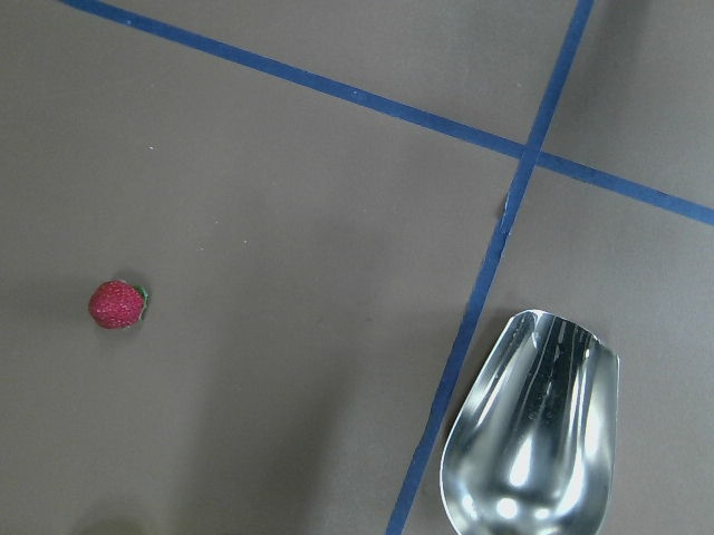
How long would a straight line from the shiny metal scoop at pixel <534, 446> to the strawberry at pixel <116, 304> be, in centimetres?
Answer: Looks like 27cm.
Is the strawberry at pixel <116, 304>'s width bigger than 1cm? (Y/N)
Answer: Y
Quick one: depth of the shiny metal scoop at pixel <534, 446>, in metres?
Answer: Depth: 0.31m.
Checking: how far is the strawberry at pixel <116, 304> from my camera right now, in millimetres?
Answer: The strawberry at pixel <116, 304> sits about 325mm away.
